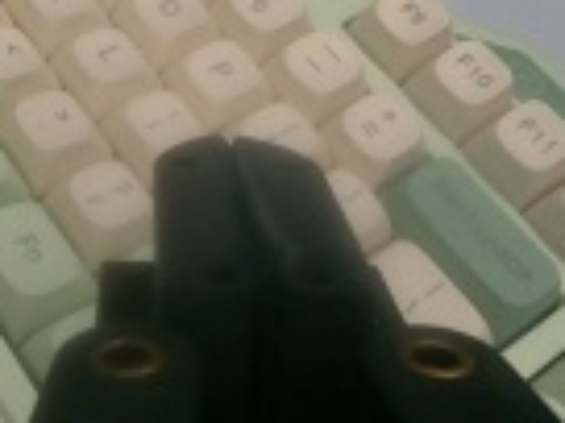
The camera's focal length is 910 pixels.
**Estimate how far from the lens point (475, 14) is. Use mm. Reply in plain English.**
From the viewpoint of this photo, point (475, 14) is 276mm away.

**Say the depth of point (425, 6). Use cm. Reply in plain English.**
The estimated depth of point (425, 6) from the camera is 20.6cm.

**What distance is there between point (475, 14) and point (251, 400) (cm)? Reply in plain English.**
The distance from point (475, 14) to point (251, 400) is 21.5cm.

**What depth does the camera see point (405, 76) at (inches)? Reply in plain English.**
Measured from the camera, point (405, 76) is 8.0in away.

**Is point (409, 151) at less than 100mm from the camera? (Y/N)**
N

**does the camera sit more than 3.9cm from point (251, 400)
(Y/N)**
Y

